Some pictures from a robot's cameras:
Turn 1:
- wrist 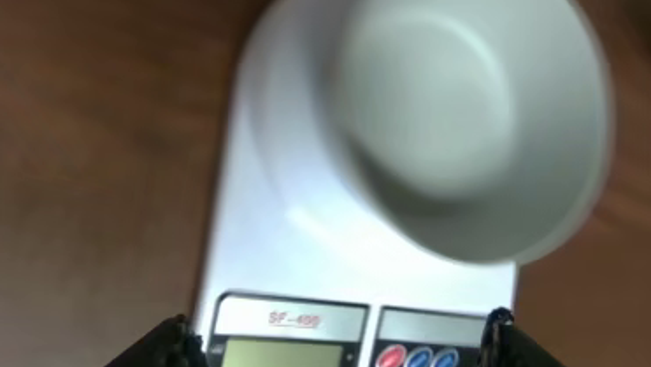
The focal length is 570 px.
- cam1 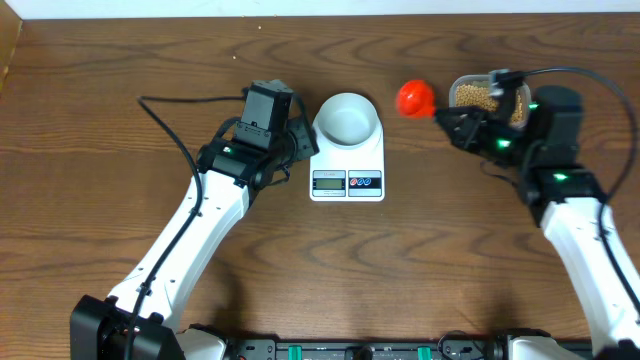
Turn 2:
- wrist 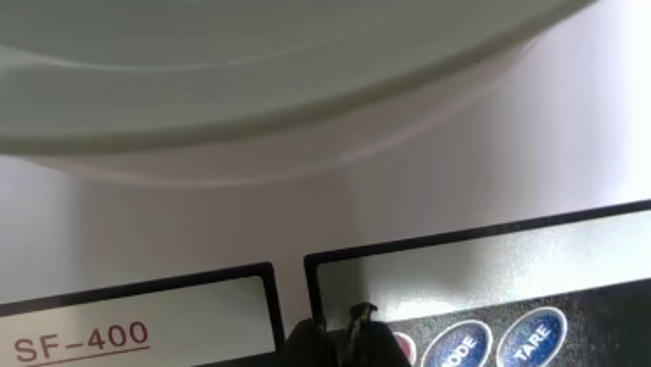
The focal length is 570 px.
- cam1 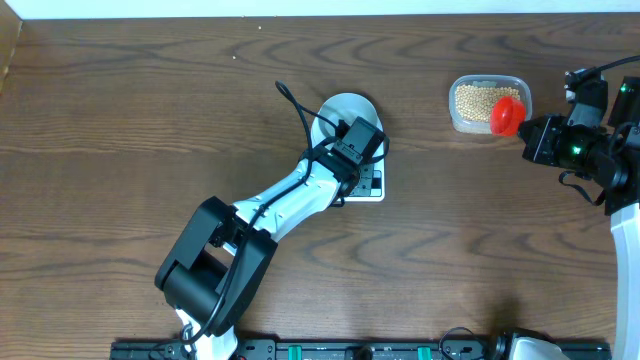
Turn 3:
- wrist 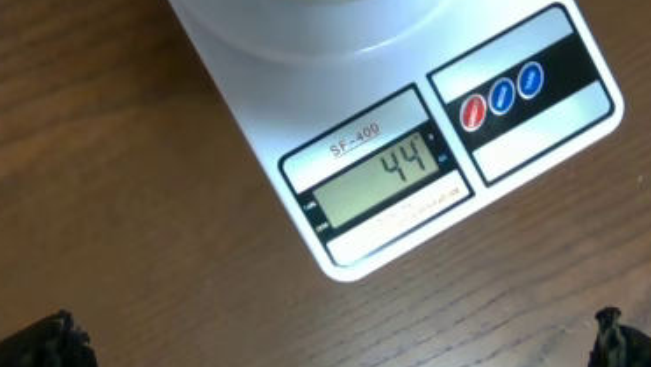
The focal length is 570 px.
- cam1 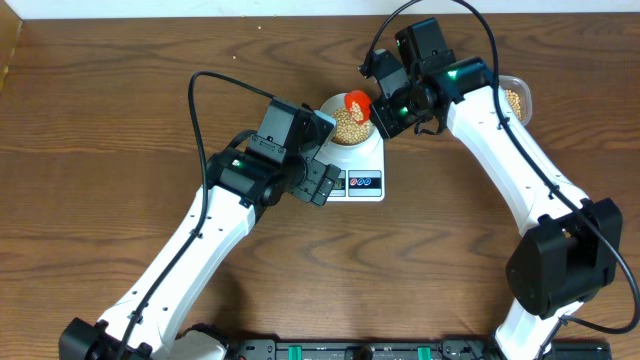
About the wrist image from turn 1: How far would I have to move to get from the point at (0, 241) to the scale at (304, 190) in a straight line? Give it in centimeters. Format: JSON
{"value_cm": 12}

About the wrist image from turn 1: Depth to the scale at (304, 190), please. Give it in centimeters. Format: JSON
{"value_cm": 23}

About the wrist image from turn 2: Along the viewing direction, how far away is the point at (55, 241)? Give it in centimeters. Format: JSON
{"value_cm": 10}

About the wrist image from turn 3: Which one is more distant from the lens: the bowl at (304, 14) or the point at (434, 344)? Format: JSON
{"value": "point at (434, 344)"}

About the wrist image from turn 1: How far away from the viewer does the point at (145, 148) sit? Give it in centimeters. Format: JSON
{"value_cm": 24}

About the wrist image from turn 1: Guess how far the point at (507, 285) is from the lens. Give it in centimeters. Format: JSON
{"value_cm": 28}

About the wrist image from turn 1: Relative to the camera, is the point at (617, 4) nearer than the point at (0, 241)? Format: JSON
{"value": false}

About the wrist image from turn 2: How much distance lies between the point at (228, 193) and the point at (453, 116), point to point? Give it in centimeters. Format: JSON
{"value_cm": 4}

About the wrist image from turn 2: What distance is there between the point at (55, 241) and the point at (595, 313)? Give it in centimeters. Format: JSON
{"value_cm": 10}

